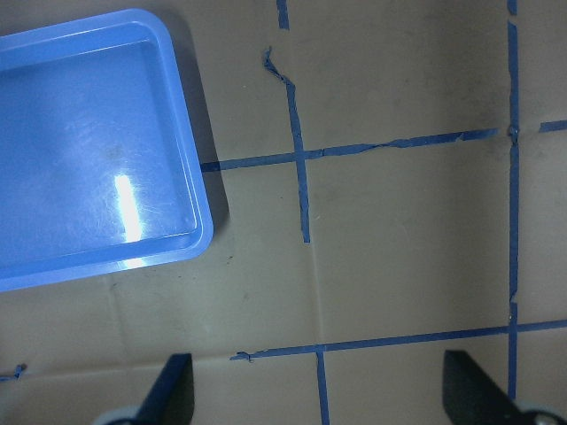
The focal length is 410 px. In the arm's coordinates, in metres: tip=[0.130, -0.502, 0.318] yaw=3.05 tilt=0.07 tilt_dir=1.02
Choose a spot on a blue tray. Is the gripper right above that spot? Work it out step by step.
Blue tray: at (103, 195)
Where the gripper would land: (304, 220)
Offset right in the picture ≈ -0.233 m
Offset up in the picture ≈ 0.035 m
Picture right, in the arm's axes = (cos(yaw), sin(yaw)) = (cos(3.05), sin(3.05)) = (-0.996, 0.091)
Picture up, in the arm's axes = (-sin(yaw), cos(yaw)) = (-0.091, -0.996)
Move = offset right · picture right + offset up · picture up = -0.233 · (-0.996, 0.091) + 0.035 · (-0.091, -0.996) = (0.229, -0.056) m
Goal = tip + move = (0.130, -0.502) + (0.229, -0.056) = (0.359, -0.558) m
Distance to move = √(0.229² + (-0.056)²) = 0.236 m
Lined up (within 0.02 m)? 0.236 ≥ 0.02, so no
